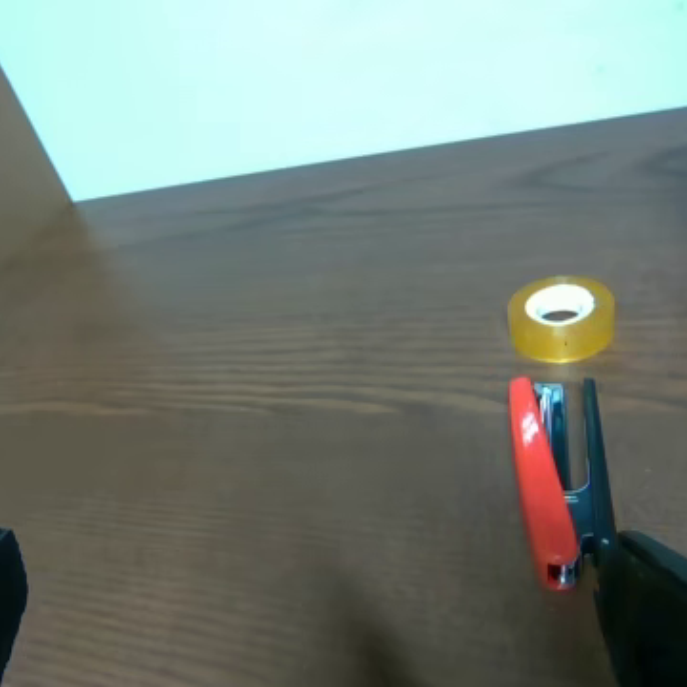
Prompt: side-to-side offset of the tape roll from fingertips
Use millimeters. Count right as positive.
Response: +142

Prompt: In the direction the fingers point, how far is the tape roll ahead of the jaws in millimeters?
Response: 246

